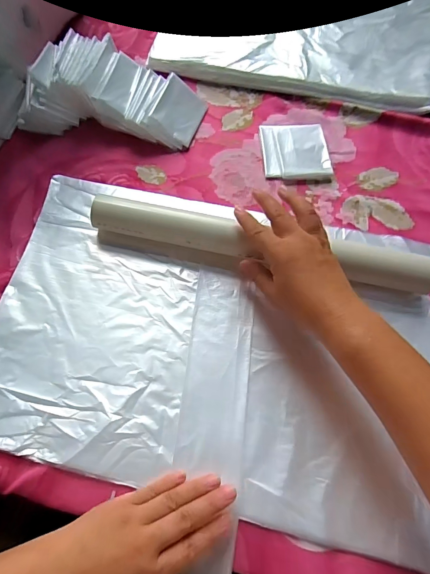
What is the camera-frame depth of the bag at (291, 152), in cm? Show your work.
Edges: (262, 152), (329, 153)
True span across the line of sight ≈ 8.7 cm
Span in pixels = √((329 − 262)² + (153 − 152)²) = 67 px
Focal length ≈ 340 px
Distance = focal length × true span ÷ span in pixels = 340 × 8.7 ÷ 67 = 44.1 cm
